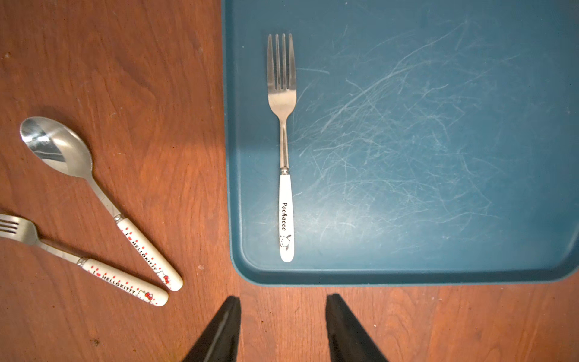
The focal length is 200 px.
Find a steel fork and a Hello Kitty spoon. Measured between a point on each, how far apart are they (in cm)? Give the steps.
Steel fork: at (280, 77), depth ~ 16.4 cm
Hello Kitty spoon: at (55, 144), depth ~ 15.6 cm
Gap in the image plane ~ 18.1 cm
Depth gap = 16.4 - 15.6 = 0.8 cm
Distance = sqrt(gap in the image plane**2 + depth gap**2) = sqrt(18.1**2 + 0.8**2) = 18.1 cm
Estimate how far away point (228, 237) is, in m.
0.202
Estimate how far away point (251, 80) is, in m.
0.167
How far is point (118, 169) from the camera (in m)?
0.180
